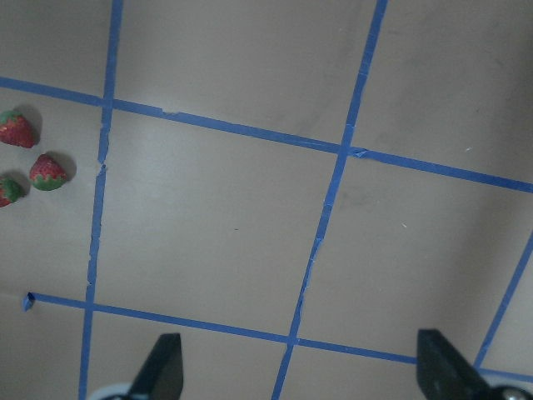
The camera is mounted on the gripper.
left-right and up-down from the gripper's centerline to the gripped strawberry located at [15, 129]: Left 25.3 centimetres and up 10.4 centimetres
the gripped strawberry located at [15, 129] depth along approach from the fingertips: 21.3 centimetres
